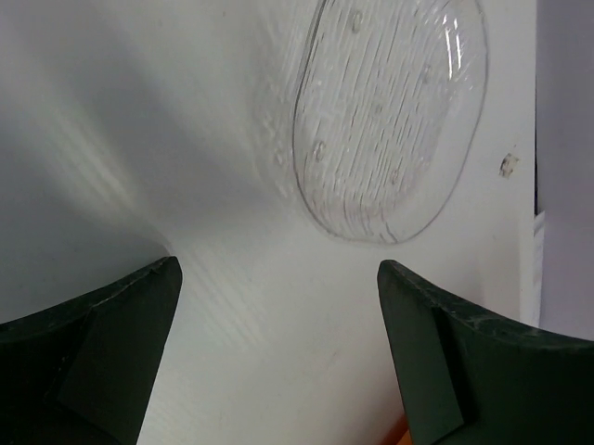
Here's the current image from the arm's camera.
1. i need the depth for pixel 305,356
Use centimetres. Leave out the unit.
22.1
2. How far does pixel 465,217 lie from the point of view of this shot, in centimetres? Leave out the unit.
29.7
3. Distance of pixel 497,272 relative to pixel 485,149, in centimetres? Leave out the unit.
15.4
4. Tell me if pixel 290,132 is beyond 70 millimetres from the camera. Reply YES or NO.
YES
